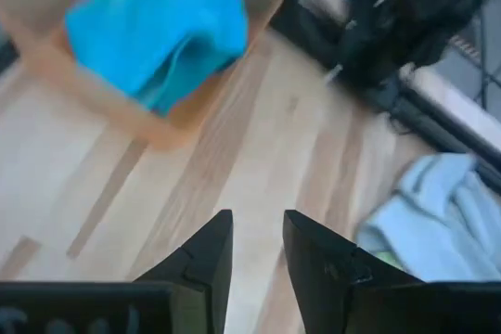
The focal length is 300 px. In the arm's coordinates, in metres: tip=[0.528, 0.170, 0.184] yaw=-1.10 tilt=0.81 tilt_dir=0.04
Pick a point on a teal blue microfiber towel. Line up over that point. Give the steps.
Teal blue microfiber towel: at (155, 44)
Spot straight below the gripper: (156, 258)
Offset right in the image: about -0.028 m
Offset up in the image: about 0.187 m
Image right, in the arm's axes = (cos(yaw), sin(yaw)) = (cos(-1.10), sin(-1.10)) = (0.454, -0.891)
Image up, in the arm's axes = (-sin(yaw), cos(yaw)) = (0.891, 0.454)
Move = offset right * image right + offset up * image up = -0.028 * (0.454, -0.891) + 0.187 * (0.891, 0.454) = (0.154, 0.110) m
Goal = tip + move = (0.528, 0.170) + (0.154, 0.110) = (0.682, 0.280) m
Length of the move = sqrt(0.154^2 + 0.110^2) = 0.189 m
Lined up before moving (within 0.02 m)? 0.189 >= 0.02, so no
